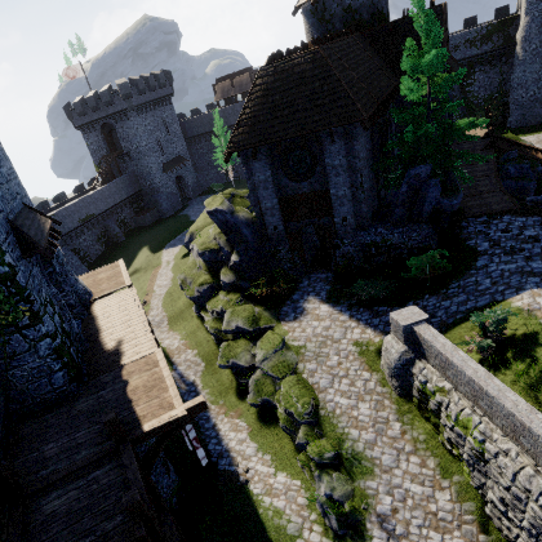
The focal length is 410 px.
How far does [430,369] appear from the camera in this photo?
47.8ft

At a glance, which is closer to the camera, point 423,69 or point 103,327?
point 103,327

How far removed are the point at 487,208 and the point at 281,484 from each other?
16.7 metres

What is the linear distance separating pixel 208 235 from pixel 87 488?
19385 mm

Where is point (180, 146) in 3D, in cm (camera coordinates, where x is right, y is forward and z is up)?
(-1390, 6279, 1808)

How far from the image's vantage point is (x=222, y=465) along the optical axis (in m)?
16.4

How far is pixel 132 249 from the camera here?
4875 cm

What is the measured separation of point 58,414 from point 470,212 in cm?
2096

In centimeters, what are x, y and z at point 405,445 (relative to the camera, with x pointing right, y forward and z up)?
(463, 1452, -618)

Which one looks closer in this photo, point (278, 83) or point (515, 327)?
point (515, 327)

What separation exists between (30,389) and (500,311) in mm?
15433

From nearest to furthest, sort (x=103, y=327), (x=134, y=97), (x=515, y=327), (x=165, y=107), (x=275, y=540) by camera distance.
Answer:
(x=275, y=540)
(x=515, y=327)
(x=103, y=327)
(x=134, y=97)
(x=165, y=107)

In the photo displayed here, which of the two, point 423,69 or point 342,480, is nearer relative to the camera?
point 342,480

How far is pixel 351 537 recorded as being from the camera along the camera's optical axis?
12629mm

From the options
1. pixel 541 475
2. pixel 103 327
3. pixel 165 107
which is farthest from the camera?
pixel 165 107

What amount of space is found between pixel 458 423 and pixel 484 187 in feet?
53.5

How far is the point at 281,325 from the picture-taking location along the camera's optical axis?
821 inches

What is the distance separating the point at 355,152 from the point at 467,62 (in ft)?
134

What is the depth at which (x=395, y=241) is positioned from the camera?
21643mm

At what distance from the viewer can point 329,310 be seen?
68.5ft

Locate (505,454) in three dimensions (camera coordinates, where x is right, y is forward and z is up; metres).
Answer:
(6.11, 11.32, -4.93)

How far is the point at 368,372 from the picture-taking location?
1734 centimetres

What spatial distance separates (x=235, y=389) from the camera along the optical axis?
20.6 metres
